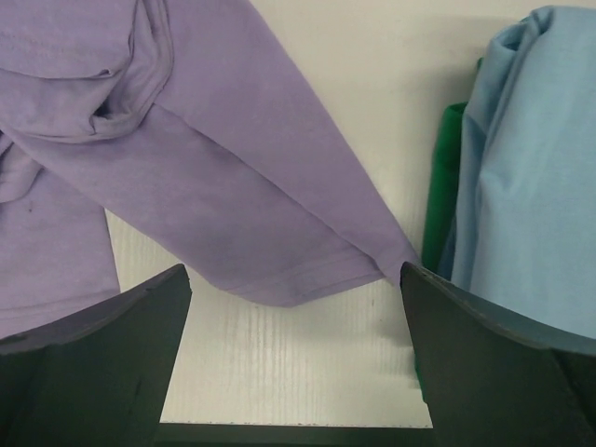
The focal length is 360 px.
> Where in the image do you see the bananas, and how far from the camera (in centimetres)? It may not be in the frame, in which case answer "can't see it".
can't see it
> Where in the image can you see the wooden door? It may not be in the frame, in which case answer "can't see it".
can't see it
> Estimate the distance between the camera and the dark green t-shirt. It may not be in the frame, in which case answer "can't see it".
The depth is 23.6 cm.
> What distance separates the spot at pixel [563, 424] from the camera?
6.1 cm.
